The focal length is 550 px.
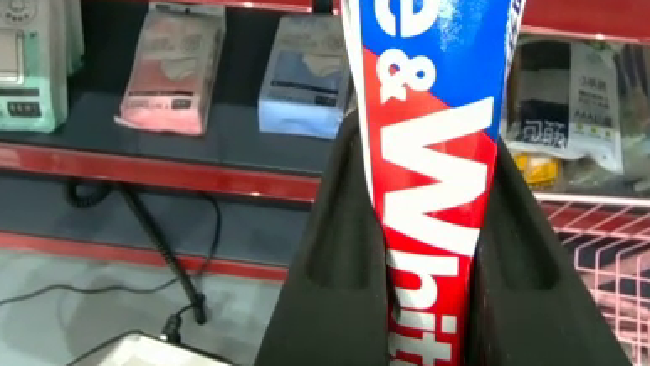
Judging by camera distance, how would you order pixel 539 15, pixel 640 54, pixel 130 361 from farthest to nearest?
pixel 130 361, pixel 640 54, pixel 539 15

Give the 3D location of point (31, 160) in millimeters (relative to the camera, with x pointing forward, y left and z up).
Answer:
(798, 408, 33)

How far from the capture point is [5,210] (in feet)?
3.902

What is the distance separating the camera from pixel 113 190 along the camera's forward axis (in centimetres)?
116.7

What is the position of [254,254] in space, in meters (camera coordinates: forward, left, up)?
(1.097, 0.134, -0.138)

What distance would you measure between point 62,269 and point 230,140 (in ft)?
2.341

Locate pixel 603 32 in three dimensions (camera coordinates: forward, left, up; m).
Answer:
(0.342, -0.184, 0.099)

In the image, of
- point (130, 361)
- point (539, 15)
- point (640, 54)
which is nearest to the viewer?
point (539, 15)

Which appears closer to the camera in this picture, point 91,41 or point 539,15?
point 539,15

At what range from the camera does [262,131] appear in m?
0.758

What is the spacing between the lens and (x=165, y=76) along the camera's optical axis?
759 mm

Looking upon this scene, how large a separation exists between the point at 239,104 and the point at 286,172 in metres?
0.125

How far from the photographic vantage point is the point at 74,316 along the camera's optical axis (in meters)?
1.230

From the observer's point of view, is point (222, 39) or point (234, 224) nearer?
point (222, 39)

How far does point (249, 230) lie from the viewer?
1111 millimetres

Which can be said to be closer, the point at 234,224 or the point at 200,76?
the point at 200,76

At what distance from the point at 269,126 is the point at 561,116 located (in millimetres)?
372

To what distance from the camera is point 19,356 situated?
1227 mm

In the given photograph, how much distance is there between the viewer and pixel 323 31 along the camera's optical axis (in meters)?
0.768

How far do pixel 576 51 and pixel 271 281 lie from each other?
0.742m

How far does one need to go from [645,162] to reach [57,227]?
1.074m

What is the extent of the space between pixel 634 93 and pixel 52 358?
1204 mm

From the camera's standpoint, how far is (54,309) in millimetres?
1242
